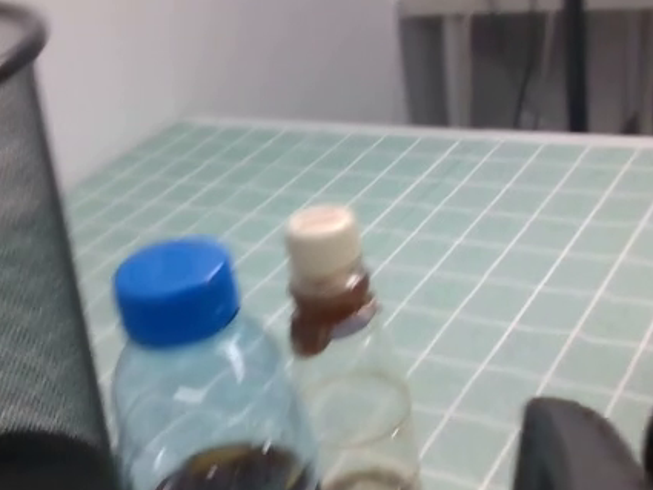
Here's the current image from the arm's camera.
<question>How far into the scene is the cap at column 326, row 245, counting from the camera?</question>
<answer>The depth is 38.6 centimeters.</answer>
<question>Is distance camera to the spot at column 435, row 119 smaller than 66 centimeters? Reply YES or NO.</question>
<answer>NO.</answer>
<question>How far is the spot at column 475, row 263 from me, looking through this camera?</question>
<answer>66.6 centimeters, roughly.</answer>
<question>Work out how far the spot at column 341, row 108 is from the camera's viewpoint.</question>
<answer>It's 134.0 centimeters away.</answer>
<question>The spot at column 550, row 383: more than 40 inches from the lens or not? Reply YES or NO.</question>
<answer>NO.</answer>
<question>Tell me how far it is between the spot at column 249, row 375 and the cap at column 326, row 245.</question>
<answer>approx 9.3 centimeters</answer>
